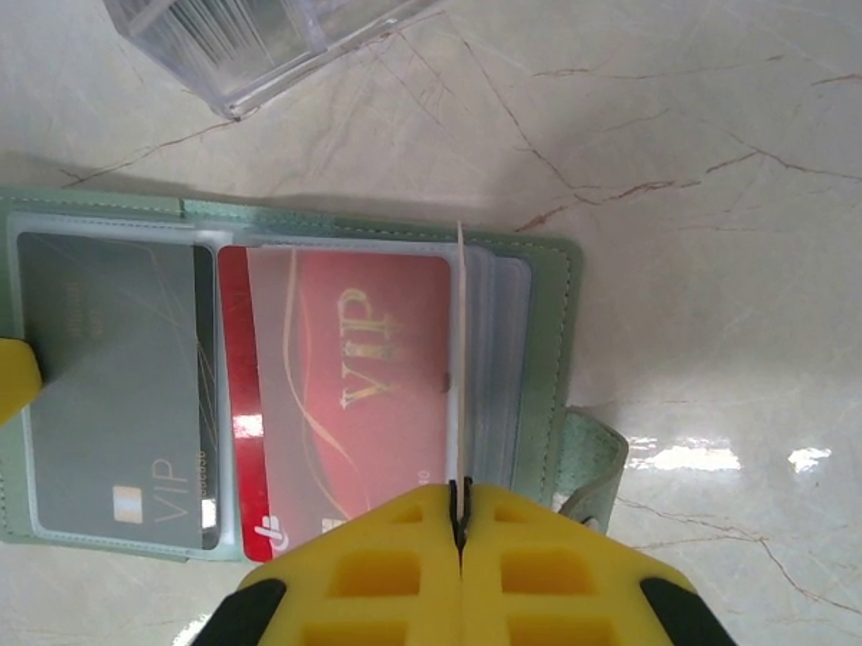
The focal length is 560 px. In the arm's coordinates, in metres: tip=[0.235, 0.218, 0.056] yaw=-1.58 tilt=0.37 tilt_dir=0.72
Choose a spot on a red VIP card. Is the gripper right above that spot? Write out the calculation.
Red VIP card: pixel (341, 335)
Going straight down, the gripper lands at: (502, 423)
Error right in the image: about -0.035 m
Error up in the image: about 0.022 m
Image right, in the arm's axes = (cos(yaw), sin(yaw)) = (cos(-1.58), sin(-1.58)) = (-0.009, -1.000)
Image up, in the arm's axes = (-sin(yaw), cos(yaw)) = (1.000, -0.009)
Move = error right * image right + error up * image up = -0.035 * (-0.009, -1.000) + 0.022 * (1.000, -0.009) = (0.022, 0.035) m
Target = tip + move = (0.235, 0.218) + (0.022, 0.035) = (0.257, 0.253) m
Length of the move = sqrt(0.022^2 + 0.035^2) = 0.041 m
Lined up (within 0.02 m)? 0.041 >= 0.02, so no
